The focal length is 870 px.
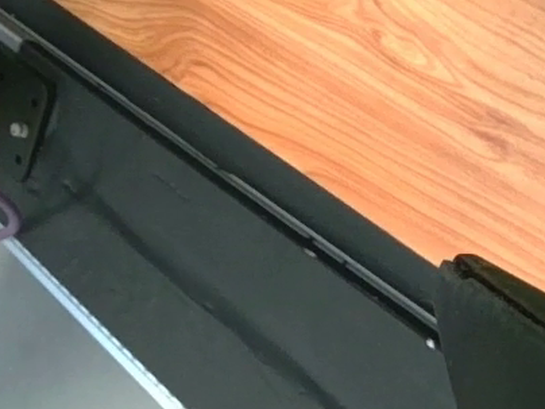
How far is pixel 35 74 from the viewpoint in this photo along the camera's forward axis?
21.00 inches

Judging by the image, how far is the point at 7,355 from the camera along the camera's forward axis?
0.582 metres

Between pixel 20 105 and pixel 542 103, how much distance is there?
13.12 inches

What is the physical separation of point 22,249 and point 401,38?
11.94 inches

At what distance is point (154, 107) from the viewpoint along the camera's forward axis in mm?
486

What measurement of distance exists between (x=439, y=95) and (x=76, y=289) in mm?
266

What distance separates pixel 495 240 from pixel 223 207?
14.7 cm

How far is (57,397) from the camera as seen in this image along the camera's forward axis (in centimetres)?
54.8

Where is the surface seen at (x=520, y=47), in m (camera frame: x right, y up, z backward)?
(0.096, 0.062, -0.349)

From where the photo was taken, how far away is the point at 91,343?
52.3 cm

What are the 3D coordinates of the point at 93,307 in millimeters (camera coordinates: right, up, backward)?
(-109, -61, -519)

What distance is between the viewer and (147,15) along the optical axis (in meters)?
0.481

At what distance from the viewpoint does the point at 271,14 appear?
1.397 ft

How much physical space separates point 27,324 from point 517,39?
36.4cm

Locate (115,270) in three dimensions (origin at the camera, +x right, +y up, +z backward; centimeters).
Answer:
(-9.3, -3.8, -50.5)

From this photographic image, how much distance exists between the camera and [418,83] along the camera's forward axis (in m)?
0.379

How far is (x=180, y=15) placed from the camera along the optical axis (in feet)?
1.526
